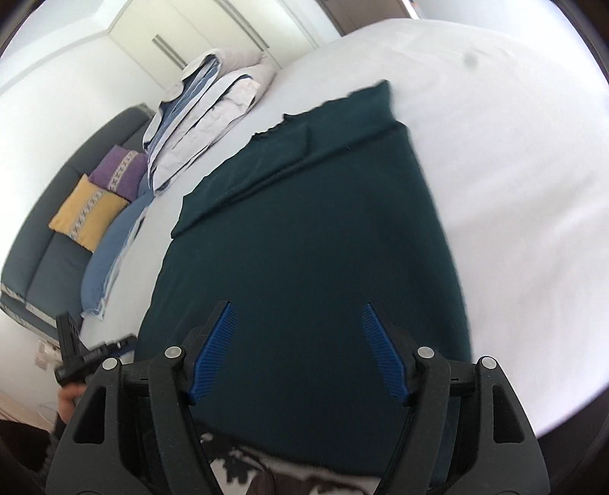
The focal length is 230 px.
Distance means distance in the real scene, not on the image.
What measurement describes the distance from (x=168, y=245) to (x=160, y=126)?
0.902 metres

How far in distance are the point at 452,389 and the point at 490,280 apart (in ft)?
0.430

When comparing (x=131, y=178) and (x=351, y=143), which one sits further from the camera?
(x=131, y=178)

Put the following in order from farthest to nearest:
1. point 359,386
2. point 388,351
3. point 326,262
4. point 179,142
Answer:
point 179,142 → point 326,262 → point 359,386 → point 388,351

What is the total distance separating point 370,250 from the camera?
0.220 m

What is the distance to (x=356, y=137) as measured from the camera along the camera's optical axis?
1.030ft

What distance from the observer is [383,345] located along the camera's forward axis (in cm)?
8.7

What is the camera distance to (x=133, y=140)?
150.1 centimetres

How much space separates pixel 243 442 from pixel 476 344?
227mm

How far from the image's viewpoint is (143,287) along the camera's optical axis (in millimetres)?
510

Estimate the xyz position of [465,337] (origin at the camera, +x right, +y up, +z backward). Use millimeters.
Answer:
(119, -66, -134)

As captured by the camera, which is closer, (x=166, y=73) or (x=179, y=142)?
(x=179, y=142)

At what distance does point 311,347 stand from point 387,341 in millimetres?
129

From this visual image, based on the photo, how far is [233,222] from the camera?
0.383 m

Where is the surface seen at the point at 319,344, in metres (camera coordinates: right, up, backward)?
(0.014, -0.086, -0.197)

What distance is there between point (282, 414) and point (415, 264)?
0.178 metres

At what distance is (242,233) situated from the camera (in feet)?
1.153

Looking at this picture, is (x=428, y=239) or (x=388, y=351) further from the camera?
(x=428, y=239)

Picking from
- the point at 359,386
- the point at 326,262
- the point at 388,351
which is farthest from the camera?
the point at 326,262

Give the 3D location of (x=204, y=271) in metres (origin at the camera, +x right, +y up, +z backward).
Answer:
(-0.160, -0.040, -0.358)

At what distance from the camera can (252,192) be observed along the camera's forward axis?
396mm

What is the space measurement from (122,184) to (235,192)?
4.454ft

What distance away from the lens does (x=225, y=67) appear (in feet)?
2.616
